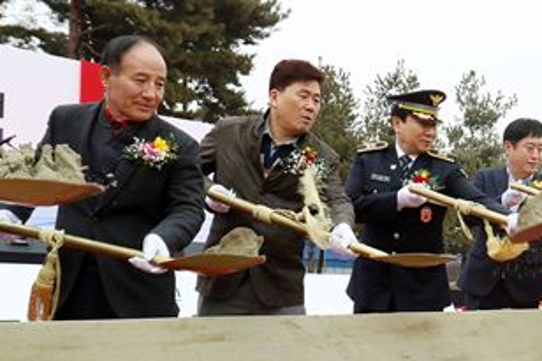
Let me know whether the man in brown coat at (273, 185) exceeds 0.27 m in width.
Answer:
yes
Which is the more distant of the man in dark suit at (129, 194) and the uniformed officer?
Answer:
The uniformed officer, by depth.
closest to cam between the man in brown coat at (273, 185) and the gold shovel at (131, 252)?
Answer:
The gold shovel is nearer.
